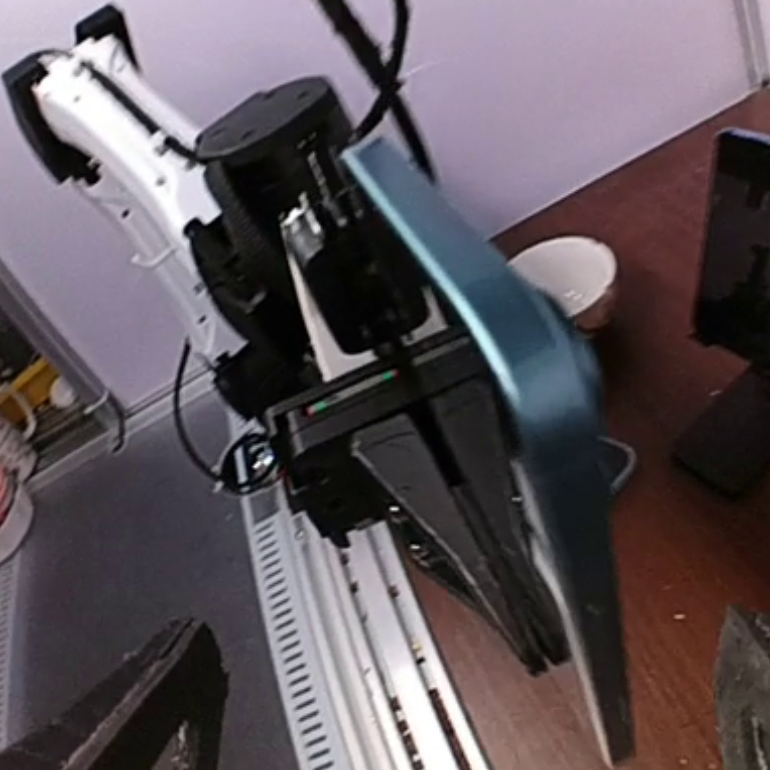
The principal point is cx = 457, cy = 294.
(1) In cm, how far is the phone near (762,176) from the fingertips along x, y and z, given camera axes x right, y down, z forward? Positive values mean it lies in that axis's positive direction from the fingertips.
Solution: (18.3, -12.5, 29.1)
